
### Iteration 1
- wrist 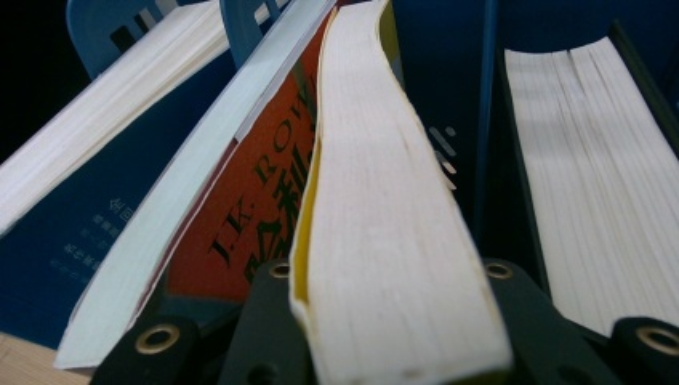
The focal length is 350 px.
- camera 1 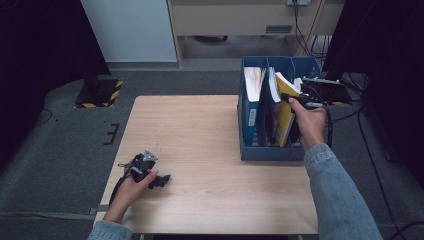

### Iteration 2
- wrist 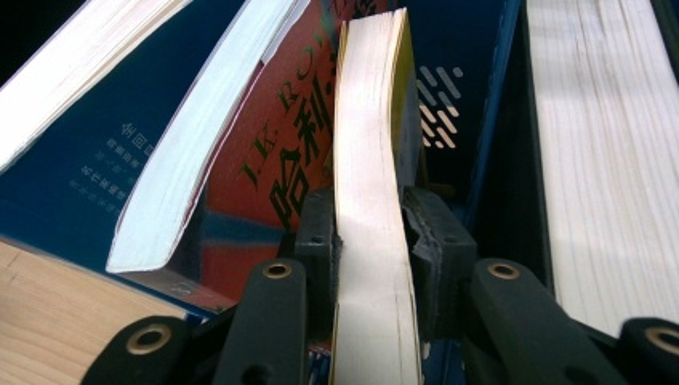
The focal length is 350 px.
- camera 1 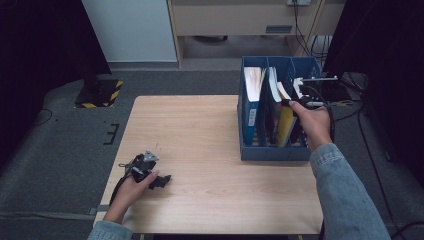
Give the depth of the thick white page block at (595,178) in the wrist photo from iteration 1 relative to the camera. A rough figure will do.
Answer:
~97 mm.
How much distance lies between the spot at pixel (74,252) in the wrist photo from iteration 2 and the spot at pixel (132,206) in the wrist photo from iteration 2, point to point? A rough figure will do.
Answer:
~60 mm.
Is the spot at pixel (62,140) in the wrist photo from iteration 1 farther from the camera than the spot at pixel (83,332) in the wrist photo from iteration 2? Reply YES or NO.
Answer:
NO.
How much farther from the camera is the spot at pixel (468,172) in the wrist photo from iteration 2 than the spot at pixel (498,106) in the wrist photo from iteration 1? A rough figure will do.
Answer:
183 mm.
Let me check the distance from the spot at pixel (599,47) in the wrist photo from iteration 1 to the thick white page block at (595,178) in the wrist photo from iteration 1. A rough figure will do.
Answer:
~69 mm.
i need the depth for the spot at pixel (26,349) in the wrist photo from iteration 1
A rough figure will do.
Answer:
~381 mm.
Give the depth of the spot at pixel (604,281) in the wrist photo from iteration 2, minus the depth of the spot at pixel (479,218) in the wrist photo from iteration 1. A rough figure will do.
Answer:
-43 mm.
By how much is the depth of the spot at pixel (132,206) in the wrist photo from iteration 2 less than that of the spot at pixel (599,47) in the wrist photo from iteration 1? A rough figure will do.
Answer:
55 mm.
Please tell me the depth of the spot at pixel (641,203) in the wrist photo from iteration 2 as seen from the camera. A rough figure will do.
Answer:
~86 mm.
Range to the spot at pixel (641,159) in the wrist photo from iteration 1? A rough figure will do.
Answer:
~97 mm.
